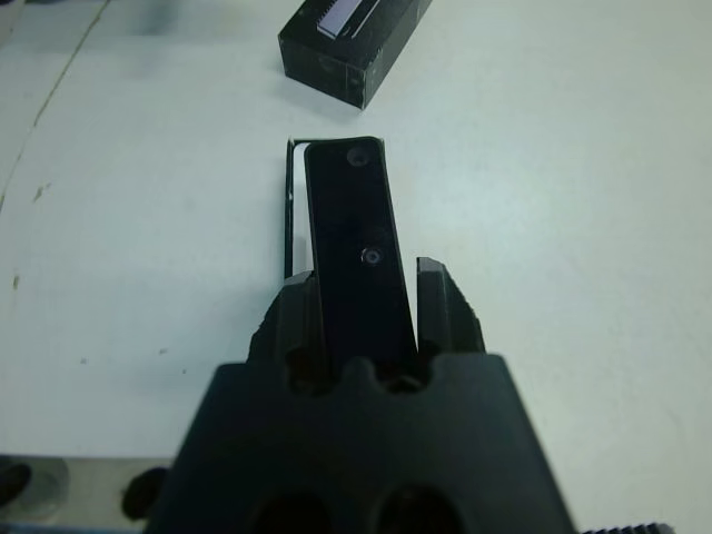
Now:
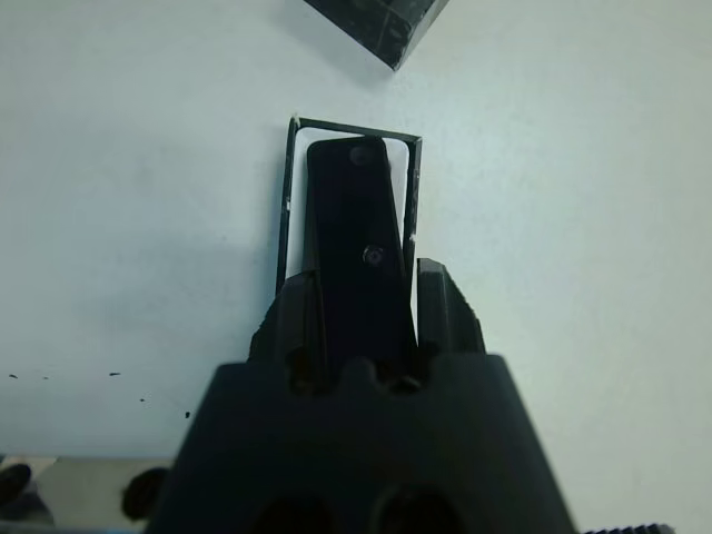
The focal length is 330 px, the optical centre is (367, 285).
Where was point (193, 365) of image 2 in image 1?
[224, 342]
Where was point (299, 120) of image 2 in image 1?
[294, 141]
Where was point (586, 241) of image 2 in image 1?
[552, 205]
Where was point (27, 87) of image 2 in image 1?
[106, 159]
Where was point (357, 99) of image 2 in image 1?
[337, 133]
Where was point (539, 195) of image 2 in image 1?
[497, 175]
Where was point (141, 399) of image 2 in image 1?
[182, 375]
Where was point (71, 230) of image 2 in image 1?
[134, 249]
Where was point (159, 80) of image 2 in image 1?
[197, 143]
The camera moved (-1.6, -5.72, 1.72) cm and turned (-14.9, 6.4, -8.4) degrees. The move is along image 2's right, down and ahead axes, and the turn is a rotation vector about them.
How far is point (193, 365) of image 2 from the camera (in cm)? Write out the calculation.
Same point in image 1: (224, 342)
Lens distortion: small
With the camera's turn undone = (224, 342) rotated by (14.9, -6.4, 8.4) degrees = (177, 231)
Parallax in y = 231 - 365 = -134 px
Pixels from centre = 231 - 285 = -54 px
Depth = (focal length · move down - pixels from centre · move ahead) / parallax = (330 · (-5.72) - (-54) · 1.72) / (-134) = (-1887.6 - (-92.88)) / (-134) = -1794.72 / (-134) = 13.4 cm
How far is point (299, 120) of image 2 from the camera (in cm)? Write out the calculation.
Same point in image 1: (294, 141)
Lens distortion: small
With the camera's turn undone = (294, 141) rotated by (14.9, -6.4, 8.4) degrees = (271, 1)
Parallax in y = 1 - 120 = -119 px
Pixels from centre = 1 - 285 = -284 px
Depth = (focal length · move down - pixels from centre · move ahead) / parallax = (330 · (-5.72) - (-284) · 1.72) / (-119) = (-1887.6 - (-488.48)) / (-119) = -1399.12 / (-119) = 11.8 cm
